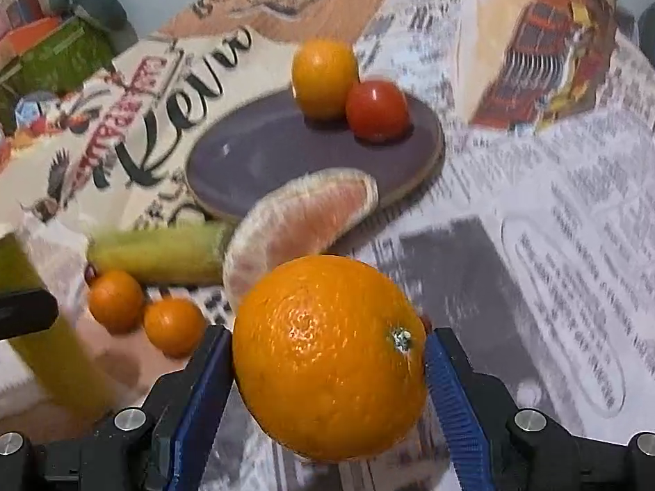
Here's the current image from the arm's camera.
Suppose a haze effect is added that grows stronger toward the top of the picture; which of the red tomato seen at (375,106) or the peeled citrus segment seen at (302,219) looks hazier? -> the red tomato
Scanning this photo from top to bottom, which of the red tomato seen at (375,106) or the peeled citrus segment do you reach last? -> the peeled citrus segment
